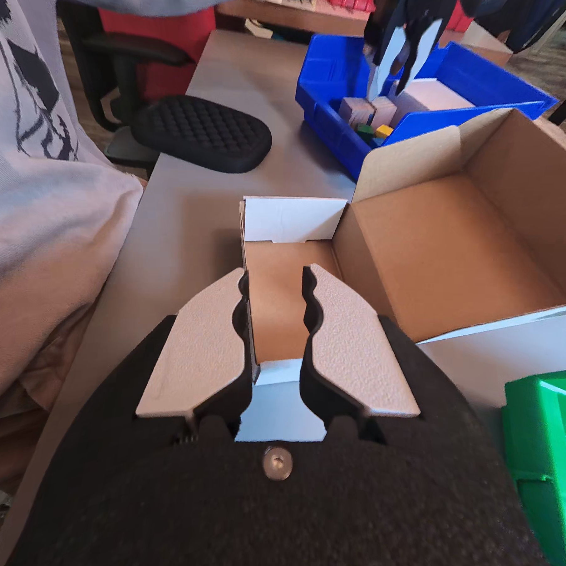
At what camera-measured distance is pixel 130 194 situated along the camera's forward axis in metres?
0.276

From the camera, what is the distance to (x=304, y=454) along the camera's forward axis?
0.165ft

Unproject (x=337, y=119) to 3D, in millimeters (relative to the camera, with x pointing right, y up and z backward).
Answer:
(72, 220, -343)

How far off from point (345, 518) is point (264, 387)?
0.533 feet

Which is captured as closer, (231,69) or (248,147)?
(248,147)

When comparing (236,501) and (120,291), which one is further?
(120,291)

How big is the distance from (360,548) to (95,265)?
0.830 feet

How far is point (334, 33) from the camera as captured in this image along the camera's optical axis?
0.615 m

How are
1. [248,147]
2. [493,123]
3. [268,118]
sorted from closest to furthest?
[493,123] → [248,147] → [268,118]

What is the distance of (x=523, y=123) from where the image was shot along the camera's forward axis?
0.187m

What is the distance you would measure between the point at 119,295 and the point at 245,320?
16.8 cm

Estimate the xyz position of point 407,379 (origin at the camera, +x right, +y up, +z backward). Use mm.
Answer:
(35, -27, -71)

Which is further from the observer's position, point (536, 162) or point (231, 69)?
point (231, 69)

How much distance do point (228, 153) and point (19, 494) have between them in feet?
1.144

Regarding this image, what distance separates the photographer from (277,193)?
323 mm

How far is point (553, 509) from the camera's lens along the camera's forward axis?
14.2 centimetres

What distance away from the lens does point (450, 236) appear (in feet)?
0.680

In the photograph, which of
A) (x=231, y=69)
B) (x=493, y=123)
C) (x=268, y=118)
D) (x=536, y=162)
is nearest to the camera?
(x=536, y=162)

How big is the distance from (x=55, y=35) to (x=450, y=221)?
1.296 feet

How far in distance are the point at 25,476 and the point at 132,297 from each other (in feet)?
0.422

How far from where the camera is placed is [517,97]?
1.284ft

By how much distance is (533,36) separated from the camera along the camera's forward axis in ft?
8.097

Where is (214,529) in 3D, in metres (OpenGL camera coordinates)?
(-0.011, -0.041, -0.040)
